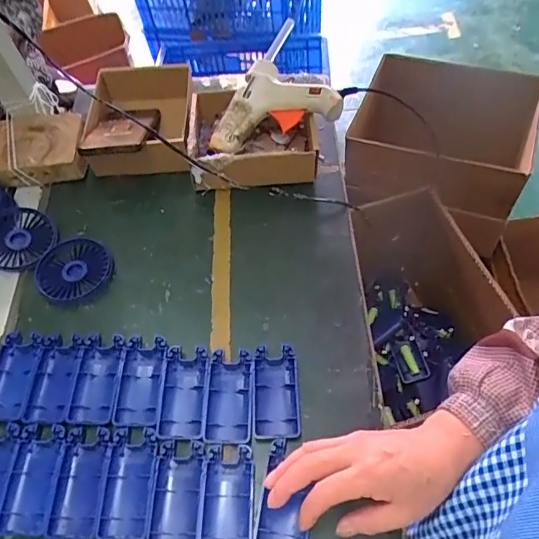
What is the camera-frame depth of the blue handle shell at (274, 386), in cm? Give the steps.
Opposite edges: (283, 344), (288, 439)
True size across the line of sight ≈ 9.5 cm
Size in pixels = √((288 - 283)² + (439 - 344)²) = 95 px
Focal length ≈ 470 px
Depth = focal length · true size / size in pixels = 470 · 9.5 / 95 = 47.0 cm
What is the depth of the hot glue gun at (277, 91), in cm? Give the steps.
Opposite edges: (293, 25), (211, 135)
True size across the line of sight ≈ 18.2 cm
Size in pixels = √((293 - 211)² + (135 - 25)²) = 137 px
Depth = focal length · true size / size in pixels = 470 · 18.2 / 137 = 62.4 cm
